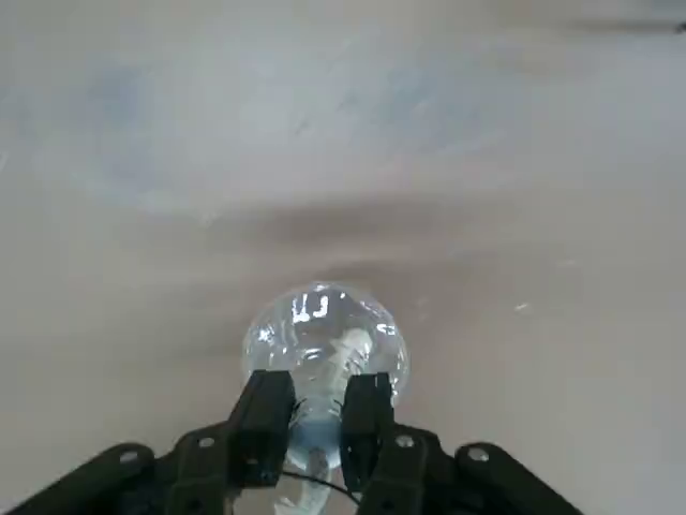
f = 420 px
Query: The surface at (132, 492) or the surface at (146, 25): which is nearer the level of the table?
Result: surface at (146, 25)
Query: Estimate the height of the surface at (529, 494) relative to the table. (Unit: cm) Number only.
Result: 23.4
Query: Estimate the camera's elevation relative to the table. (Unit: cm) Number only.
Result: 30.1
